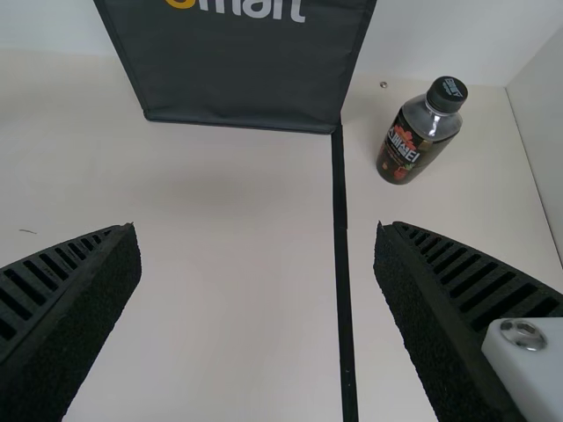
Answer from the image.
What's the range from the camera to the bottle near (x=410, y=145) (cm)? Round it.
42
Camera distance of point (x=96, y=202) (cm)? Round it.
46
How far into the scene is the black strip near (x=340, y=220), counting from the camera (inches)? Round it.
19
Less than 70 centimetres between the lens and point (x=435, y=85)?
Yes
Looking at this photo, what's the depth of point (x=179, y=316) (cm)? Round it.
41
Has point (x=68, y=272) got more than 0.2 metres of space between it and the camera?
No
